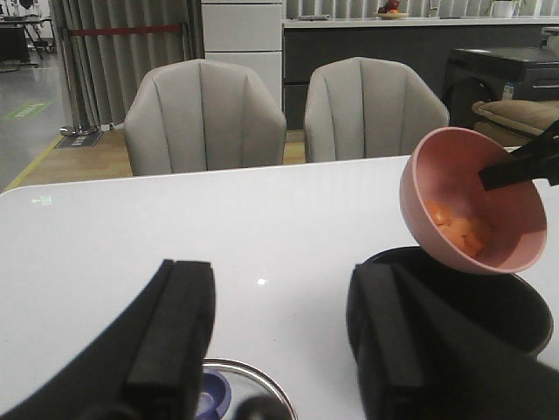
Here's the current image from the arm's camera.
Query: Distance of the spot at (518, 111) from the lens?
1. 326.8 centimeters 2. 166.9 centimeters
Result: 2
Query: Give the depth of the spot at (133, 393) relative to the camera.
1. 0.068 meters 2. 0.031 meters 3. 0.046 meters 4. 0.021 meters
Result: 1
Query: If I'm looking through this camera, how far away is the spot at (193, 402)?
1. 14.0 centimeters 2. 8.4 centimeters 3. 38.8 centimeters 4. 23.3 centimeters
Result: 2
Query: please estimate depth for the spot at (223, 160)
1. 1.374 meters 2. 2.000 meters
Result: 1
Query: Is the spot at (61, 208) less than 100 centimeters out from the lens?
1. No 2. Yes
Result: 2
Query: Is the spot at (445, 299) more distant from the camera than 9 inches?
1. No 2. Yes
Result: 2
